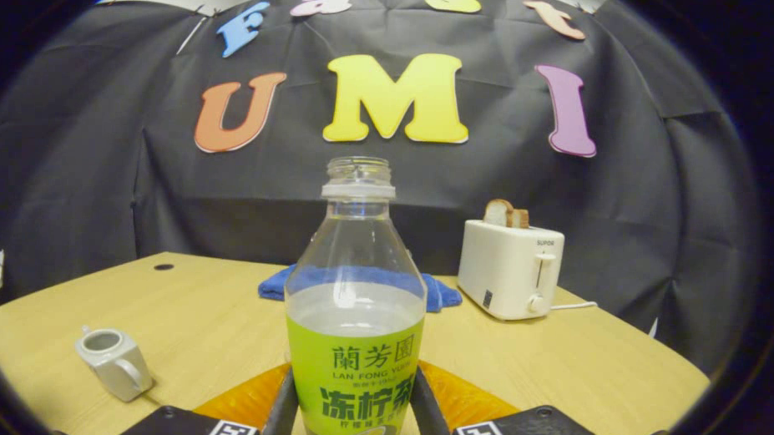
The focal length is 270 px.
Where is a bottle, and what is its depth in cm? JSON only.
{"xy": [353, 285], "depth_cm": 9.9}
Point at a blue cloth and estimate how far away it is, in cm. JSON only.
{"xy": [442, 295], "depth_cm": 47.1}
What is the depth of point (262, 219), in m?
0.69
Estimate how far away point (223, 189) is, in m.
0.71
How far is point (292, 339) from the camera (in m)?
0.10
